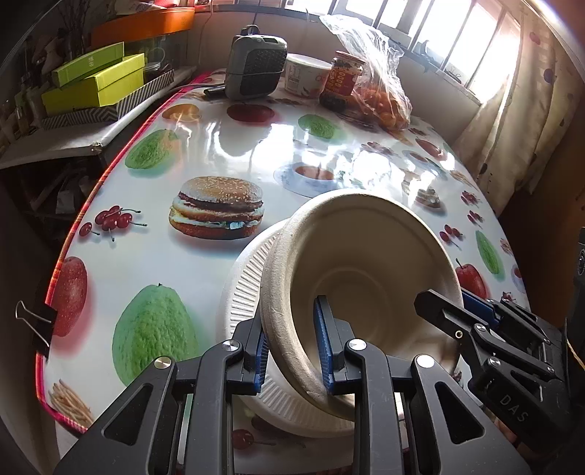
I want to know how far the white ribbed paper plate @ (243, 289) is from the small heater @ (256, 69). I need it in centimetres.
36.7
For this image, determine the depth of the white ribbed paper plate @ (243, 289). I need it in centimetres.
14.5
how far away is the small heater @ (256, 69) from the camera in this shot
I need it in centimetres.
29.8
